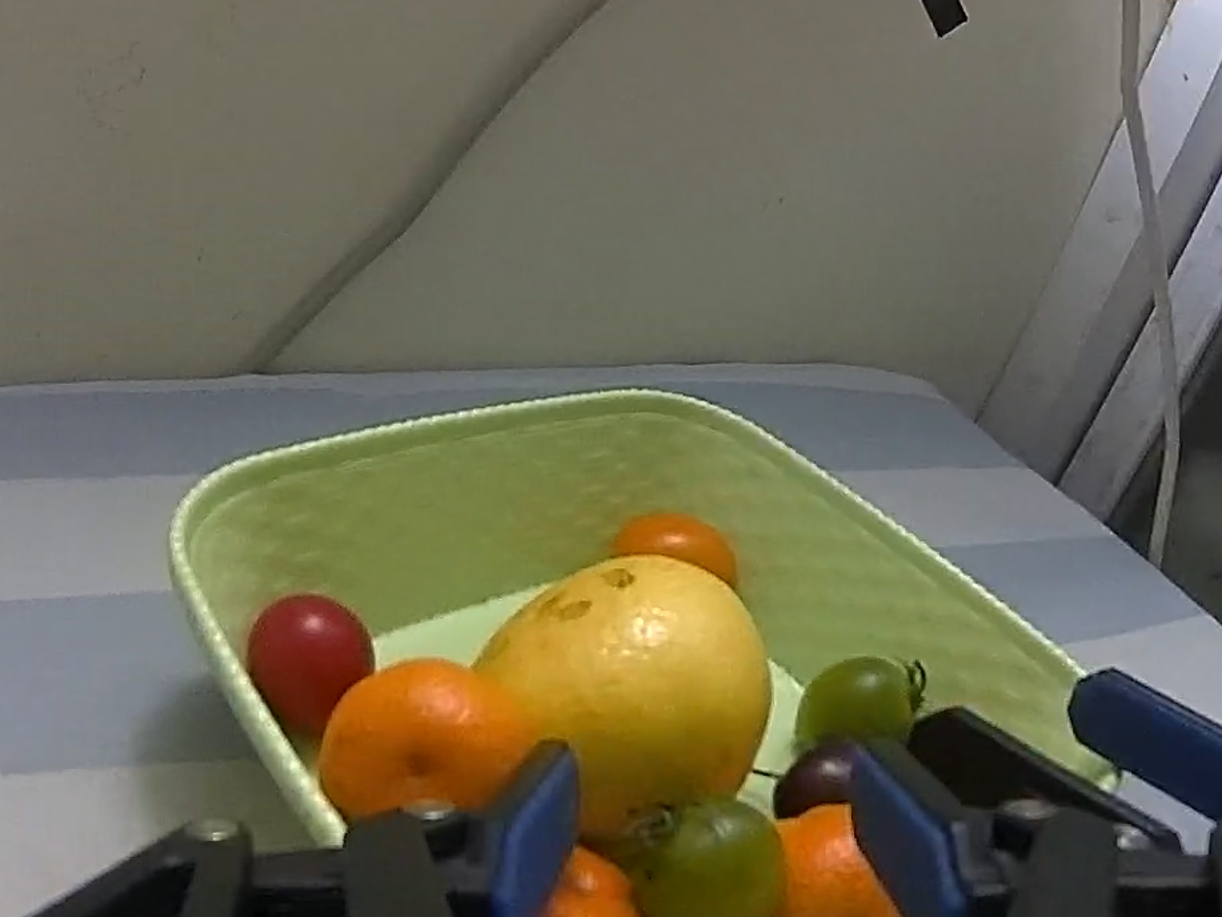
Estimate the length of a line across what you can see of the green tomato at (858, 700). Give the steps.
Physical span ≈ 3.1 cm
Edge pixels: (800, 705), (922, 696)
Span in pixels = √((922 - 800)² + (705 - 696)²) = 122 px
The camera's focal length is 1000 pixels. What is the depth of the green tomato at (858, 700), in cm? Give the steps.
Depth = focal length × physical span / span in pixels = 1000 × 3.1 / 122 = 25.4 cm
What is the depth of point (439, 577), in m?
0.250
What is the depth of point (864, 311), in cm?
49.0
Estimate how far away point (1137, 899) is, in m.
0.089
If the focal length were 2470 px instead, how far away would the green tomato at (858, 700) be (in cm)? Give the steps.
Depth = focal length × physical span / span in pixels = 2470 × 3.1 / 122 = 62.8 cm
